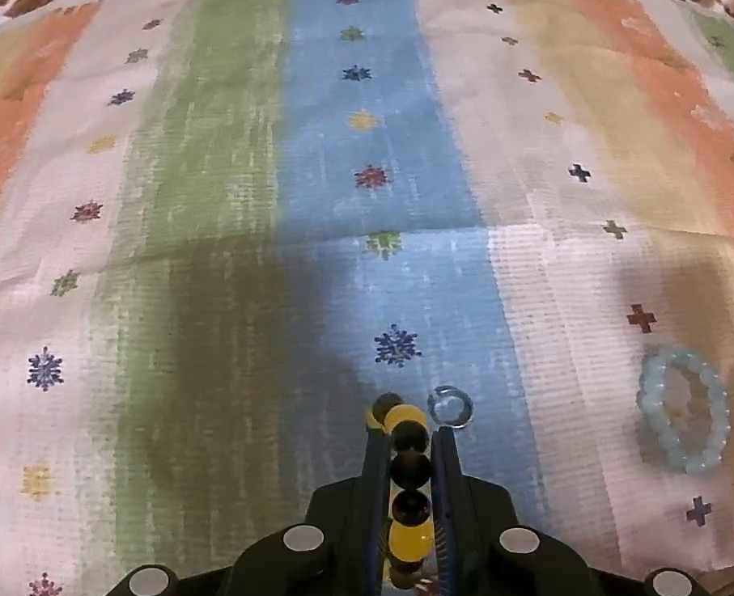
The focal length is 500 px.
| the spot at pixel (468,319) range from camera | 9.9 inches |
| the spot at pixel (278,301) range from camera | 10.0 inches |
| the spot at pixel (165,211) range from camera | 11.2 inches |
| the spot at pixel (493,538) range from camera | 2.9 inches |
